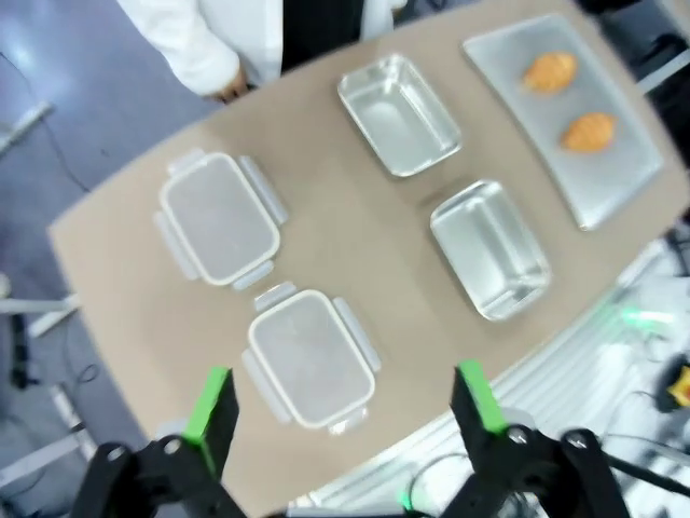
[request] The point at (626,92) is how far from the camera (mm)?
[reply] About 644 mm.
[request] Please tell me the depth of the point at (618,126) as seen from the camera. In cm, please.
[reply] About 62.9 cm.
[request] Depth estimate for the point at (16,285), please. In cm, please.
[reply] About 133.7 cm.
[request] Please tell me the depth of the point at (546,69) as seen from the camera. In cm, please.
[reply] About 58.5 cm.
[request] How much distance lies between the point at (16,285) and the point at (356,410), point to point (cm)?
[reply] About 171.3 cm.
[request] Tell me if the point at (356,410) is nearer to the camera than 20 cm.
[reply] No.
